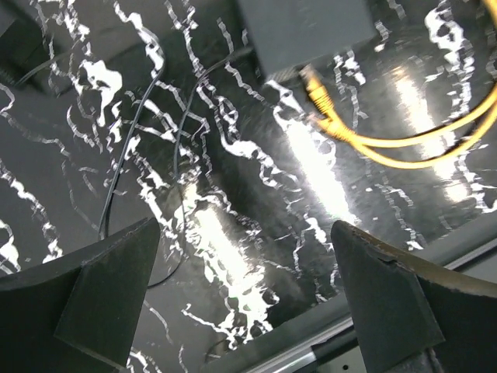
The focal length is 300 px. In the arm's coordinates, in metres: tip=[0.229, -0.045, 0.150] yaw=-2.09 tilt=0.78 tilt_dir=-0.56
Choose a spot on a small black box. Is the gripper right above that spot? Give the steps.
Small black box: at (292, 33)
Where the gripper would land: (241, 196)
Gap right in the image ~ 0.041 m
Gap up in the image ~ 0.141 m
Image right, in the arm's axes = (cos(yaw), sin(yaw)) = (cos(-2.09), sin(-2.09)) = (-0.496, -0.868)
Image up, in the arm's axes = (-sin(yaw), cos(yaw)) = (0.868, -0.496)
Move = gap right * image right + gap up * image up = 0.041 * (-0.496, -0.868) + 0.141 * (0.868, -0.496) = (0.102, -0.106) m
Target = tip + move = (0.229, -0.045) + (0.102, -0.106) = (0.331, -0.151) m
Distance to move = sqrt(0.102**2 + (-0.106)**2) = 0.147 m
Lined up (within 0.02 m)? 0.147 >= 0.02, so no
